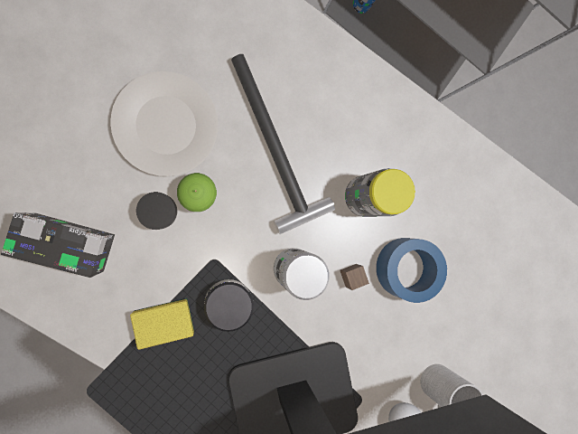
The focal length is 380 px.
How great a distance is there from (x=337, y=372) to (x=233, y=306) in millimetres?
235

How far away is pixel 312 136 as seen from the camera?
2.329ft

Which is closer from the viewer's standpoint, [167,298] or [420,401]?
[167,298]

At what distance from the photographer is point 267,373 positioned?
680 mm

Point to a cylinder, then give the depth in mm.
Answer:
[156,211], 621 mm

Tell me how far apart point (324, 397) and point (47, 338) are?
1.170m

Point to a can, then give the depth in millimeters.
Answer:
[302,273], 592 millimeters

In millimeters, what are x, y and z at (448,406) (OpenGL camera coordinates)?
(239, -285, -588)

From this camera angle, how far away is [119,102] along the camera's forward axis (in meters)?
0.631

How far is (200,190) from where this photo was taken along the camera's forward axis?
0.611 m

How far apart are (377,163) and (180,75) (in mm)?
393

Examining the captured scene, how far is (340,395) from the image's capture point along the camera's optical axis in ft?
2.315

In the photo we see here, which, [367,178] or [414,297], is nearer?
[367,178]

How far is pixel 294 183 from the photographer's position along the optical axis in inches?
26.68

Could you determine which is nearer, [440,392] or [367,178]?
[367,178]

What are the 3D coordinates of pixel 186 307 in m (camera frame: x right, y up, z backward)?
(-0.175, -0.154, -0.638)

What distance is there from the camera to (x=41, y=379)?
1.353 metres

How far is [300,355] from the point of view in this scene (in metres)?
0.692

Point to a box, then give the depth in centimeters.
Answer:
[57,244], 55.7 centimeters

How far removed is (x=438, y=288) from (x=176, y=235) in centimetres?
47.9
